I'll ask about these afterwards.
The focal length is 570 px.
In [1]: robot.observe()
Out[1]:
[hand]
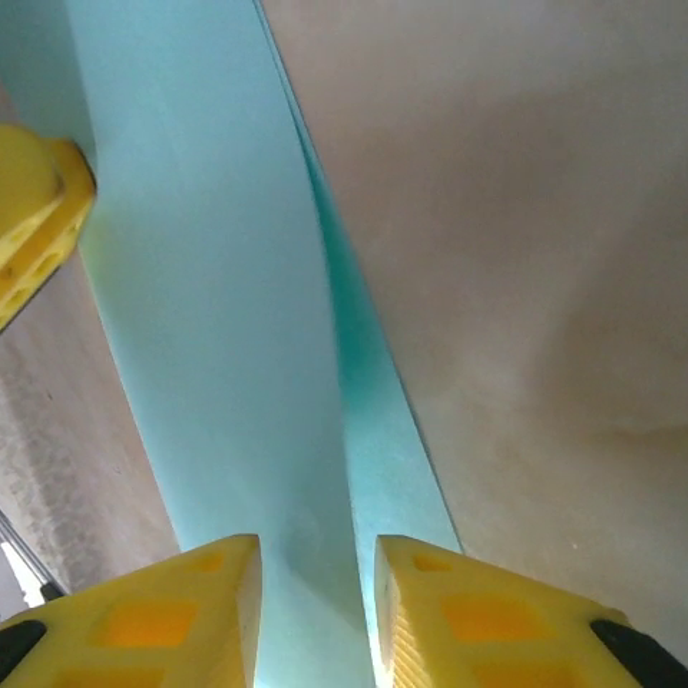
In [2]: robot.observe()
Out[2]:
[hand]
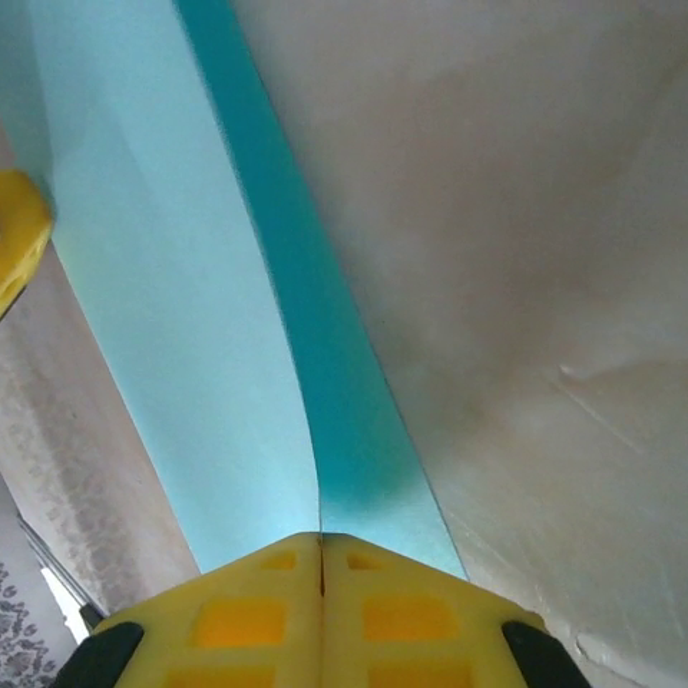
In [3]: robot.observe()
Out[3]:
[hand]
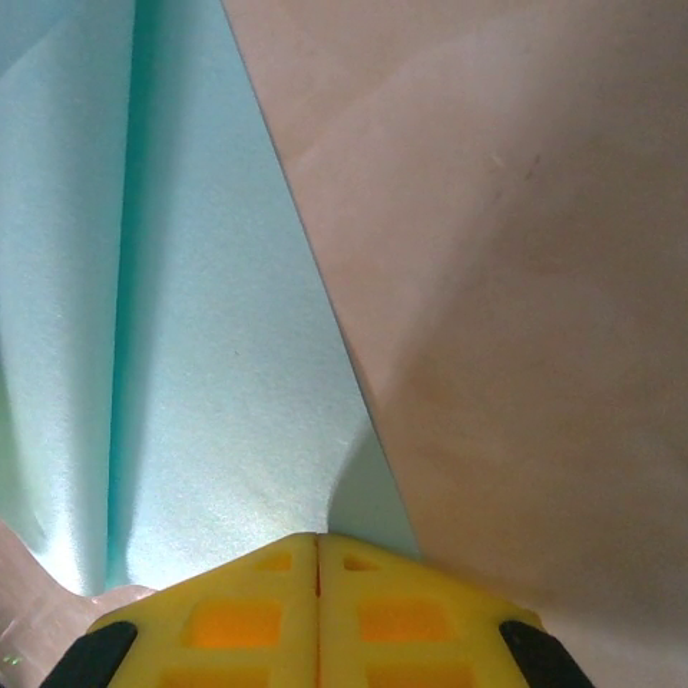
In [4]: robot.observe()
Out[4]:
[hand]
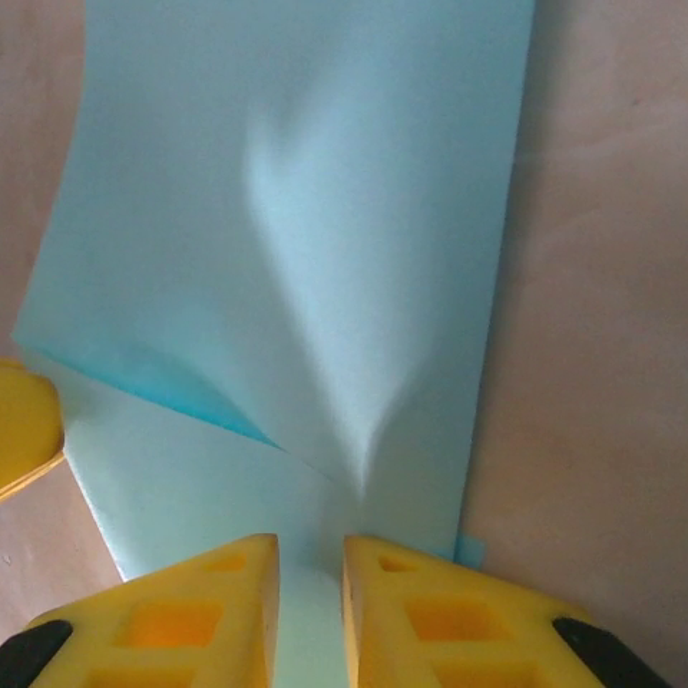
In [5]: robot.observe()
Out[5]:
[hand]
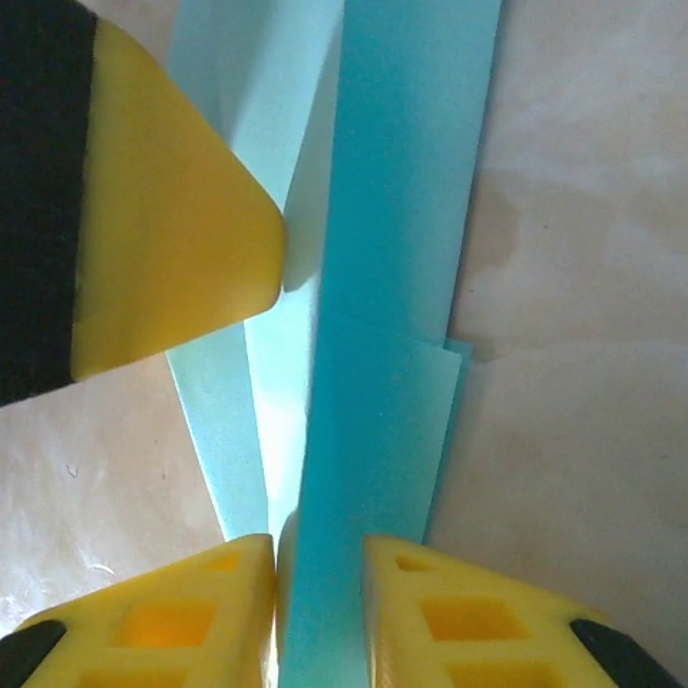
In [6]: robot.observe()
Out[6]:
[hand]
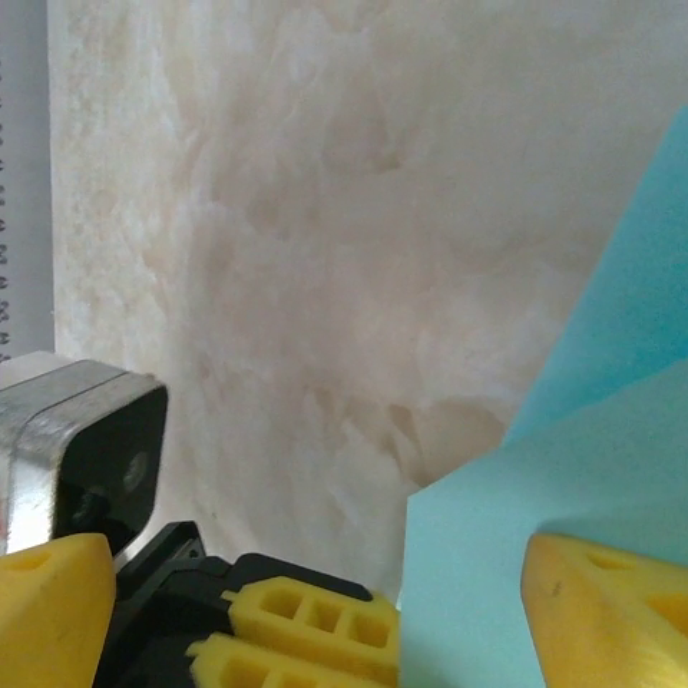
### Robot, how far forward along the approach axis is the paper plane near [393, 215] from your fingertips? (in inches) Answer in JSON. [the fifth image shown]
{"value_in": 0.9}

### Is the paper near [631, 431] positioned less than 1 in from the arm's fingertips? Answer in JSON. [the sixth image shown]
{"value": false}

